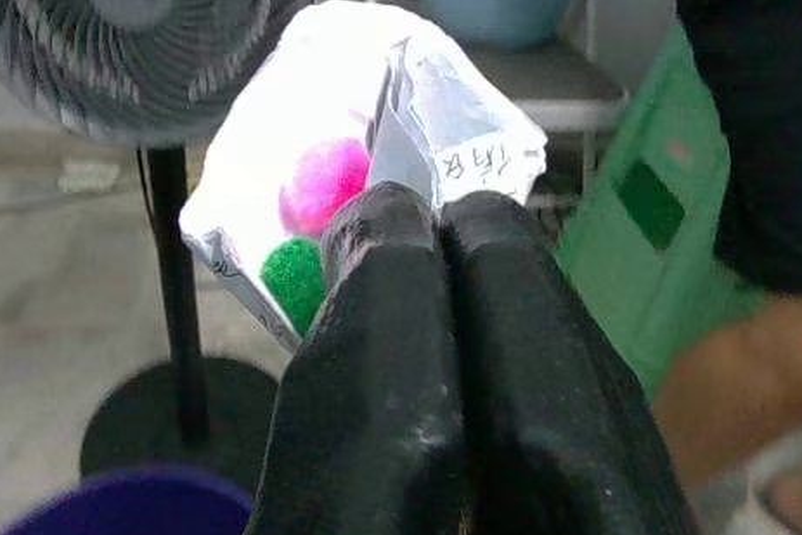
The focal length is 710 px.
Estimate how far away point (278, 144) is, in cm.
13.7
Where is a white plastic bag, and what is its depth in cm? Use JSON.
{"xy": [373, 75], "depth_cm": 14.1}
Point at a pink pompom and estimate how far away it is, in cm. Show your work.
Position in the image: (331, 174)
Edges: (284, 223), (360, 142)
Size in the image = √((360 − 284)² + (223 − 142)²) = 111 px
True size ≈ 2.1 cm
Depth = focal length × true size / size in the image = 710 × 2.1 / 111 = 13.4 cm
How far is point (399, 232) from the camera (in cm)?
7.9
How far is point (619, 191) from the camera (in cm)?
101.6
